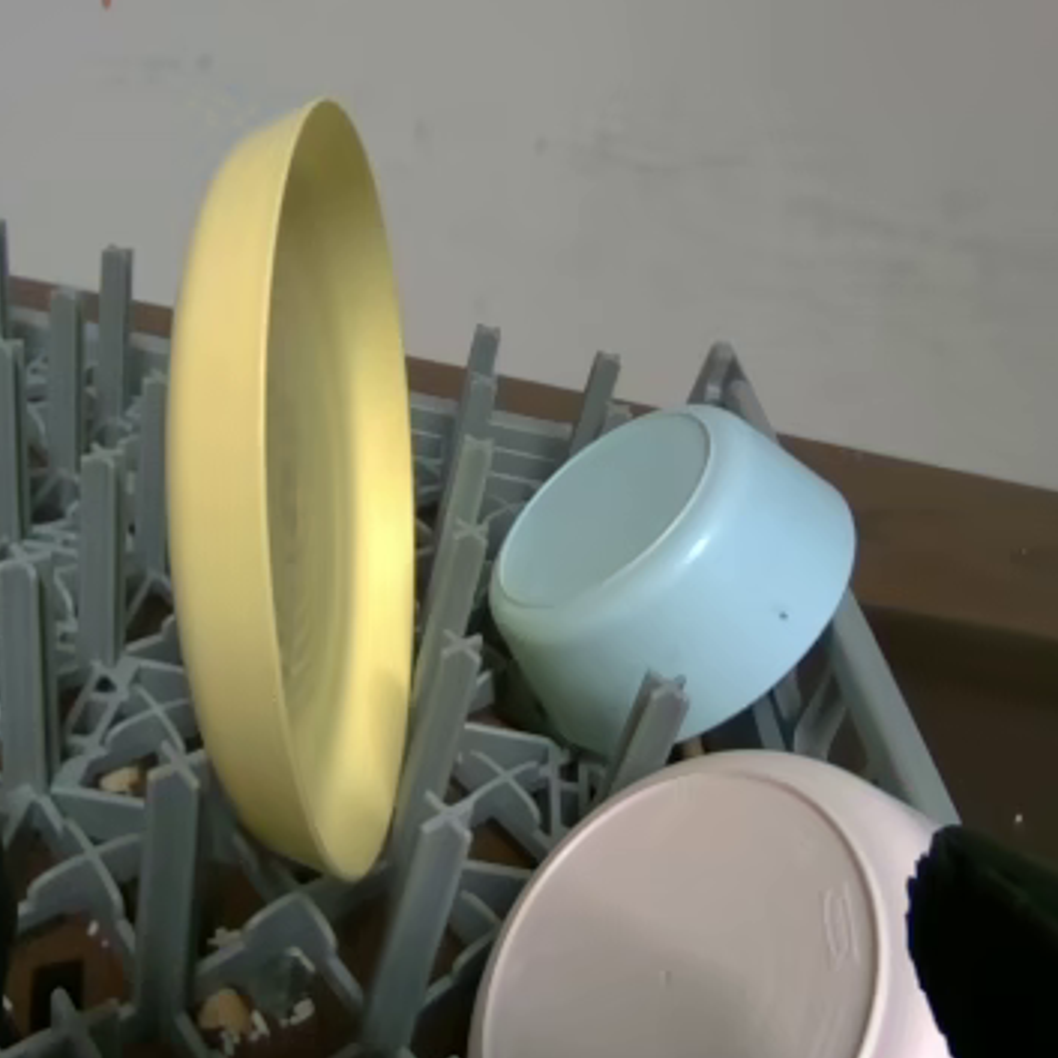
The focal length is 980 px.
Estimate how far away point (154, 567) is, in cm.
35.3
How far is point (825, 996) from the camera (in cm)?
14.5
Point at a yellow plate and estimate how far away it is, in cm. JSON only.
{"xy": [289, 424], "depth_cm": 27.5}
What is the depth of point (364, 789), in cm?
26.5
